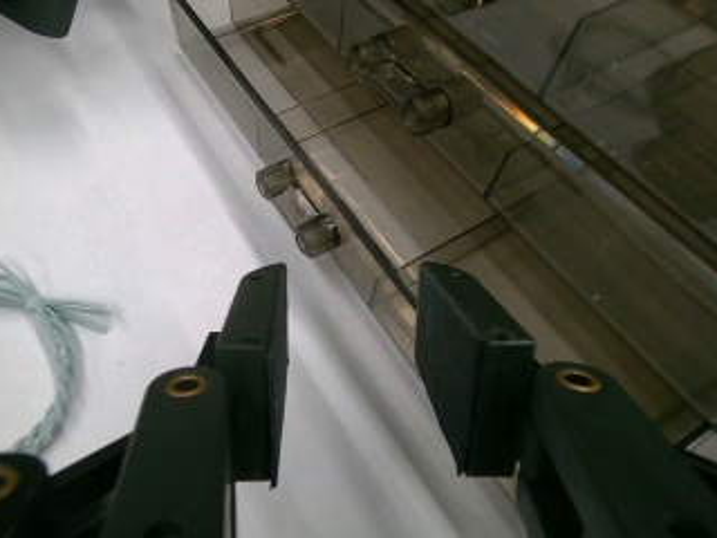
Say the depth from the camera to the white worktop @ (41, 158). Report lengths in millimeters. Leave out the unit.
174
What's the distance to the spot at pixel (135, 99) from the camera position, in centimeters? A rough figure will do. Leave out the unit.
19
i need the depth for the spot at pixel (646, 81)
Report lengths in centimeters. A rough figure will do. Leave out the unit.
9
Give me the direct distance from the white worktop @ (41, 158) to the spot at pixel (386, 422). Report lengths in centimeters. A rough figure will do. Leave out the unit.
16
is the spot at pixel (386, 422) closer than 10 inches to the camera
yep
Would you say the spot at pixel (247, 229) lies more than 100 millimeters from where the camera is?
yep
